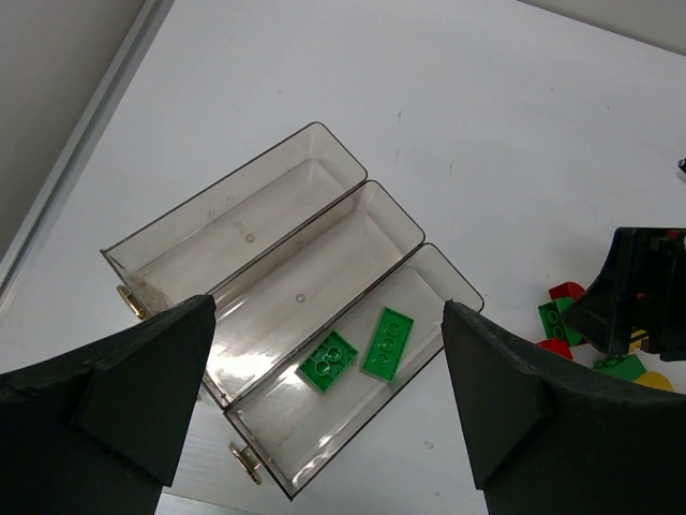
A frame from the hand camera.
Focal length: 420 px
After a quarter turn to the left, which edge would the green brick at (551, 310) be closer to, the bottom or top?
Top

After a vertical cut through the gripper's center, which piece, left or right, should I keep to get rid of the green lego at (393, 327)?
Left

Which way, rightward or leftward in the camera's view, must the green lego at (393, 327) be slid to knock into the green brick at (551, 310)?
Rightward

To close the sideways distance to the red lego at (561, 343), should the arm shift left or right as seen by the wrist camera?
Right

